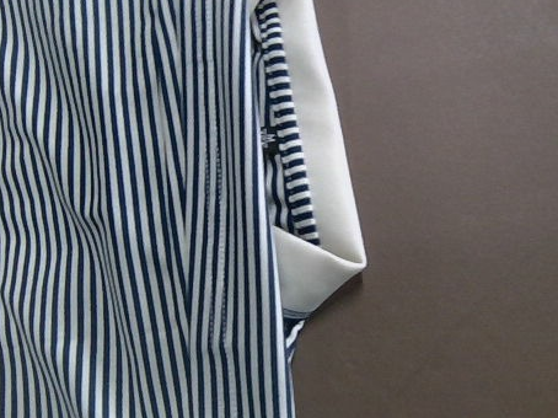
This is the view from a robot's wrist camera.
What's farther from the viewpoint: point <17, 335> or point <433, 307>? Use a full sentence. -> Of point <17, 335> and point <433, 307>, the camera is farther from point <17, 335>.
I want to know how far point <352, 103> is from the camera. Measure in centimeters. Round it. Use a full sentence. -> The range from the camera to point <352, 103> is 29 cm.
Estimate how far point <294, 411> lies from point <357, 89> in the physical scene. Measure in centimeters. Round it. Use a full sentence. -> As the crow flies, point <357, 89> to point <294, 411> is 16 cm.
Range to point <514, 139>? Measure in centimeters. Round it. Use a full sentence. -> Relative to the camera, point <514, 139> sits at a depth of 26 cm.
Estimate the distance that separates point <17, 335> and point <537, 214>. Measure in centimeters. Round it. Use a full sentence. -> Point <537, 214> lies at a distance from point <17, 335> of about 26 cm.
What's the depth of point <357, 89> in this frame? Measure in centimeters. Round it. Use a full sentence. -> The z-distance from the camera to point <357, 89> is 29 cm.
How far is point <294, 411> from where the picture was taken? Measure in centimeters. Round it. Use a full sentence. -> The distance between the lens and point <294, 411> is 26 cm.
